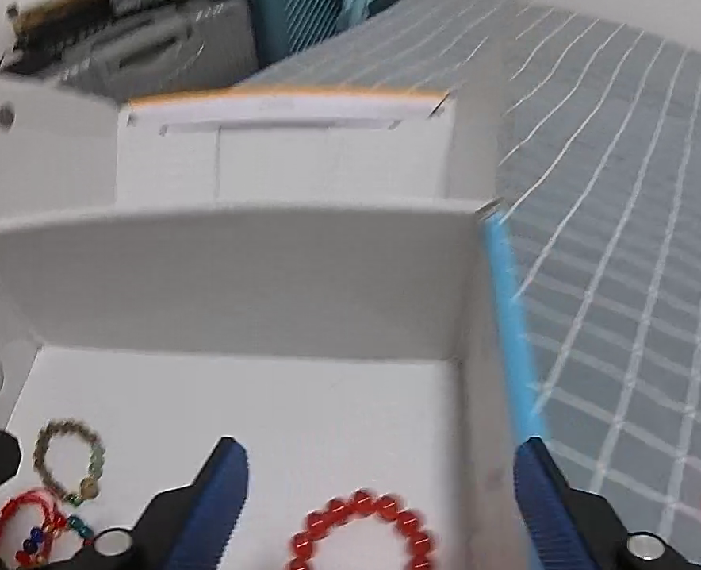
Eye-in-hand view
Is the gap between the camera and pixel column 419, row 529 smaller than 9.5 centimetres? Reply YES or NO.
NO
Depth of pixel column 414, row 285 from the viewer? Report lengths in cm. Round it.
Around 26 centimetres
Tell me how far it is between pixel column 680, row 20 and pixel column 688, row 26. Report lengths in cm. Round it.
Around 2 centimetres
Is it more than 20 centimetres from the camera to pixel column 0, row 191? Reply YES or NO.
YES
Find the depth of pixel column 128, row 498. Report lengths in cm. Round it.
Around 25 centimetres
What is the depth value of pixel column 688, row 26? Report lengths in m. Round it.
Around 0.73 metres
